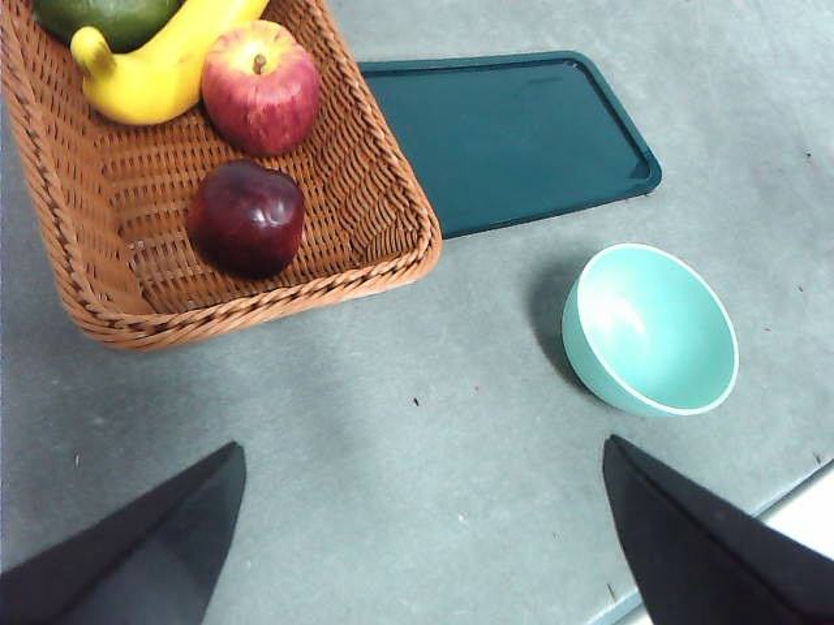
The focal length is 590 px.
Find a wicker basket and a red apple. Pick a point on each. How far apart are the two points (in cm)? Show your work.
Wicker basket: pixel (379, 182), depth ≈ 36.9 cm
Red apple: pixel (262, 87), depth ≈ 33.8 cm
Offset across the image ≈ 8.0 cm
Depth offset = 36.9 - 33.8 = 3.1 cm
Total distance = √(offset across the image² + depth offset²) = √(8.0² + 3.1²) = 8.6 cm
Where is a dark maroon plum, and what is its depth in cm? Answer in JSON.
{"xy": [245, 216], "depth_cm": 30.7}
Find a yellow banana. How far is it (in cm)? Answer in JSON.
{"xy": [163, 67], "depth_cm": 33.9}
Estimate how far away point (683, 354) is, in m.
0.422
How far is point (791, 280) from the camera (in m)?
0.540
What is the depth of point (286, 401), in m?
0.337
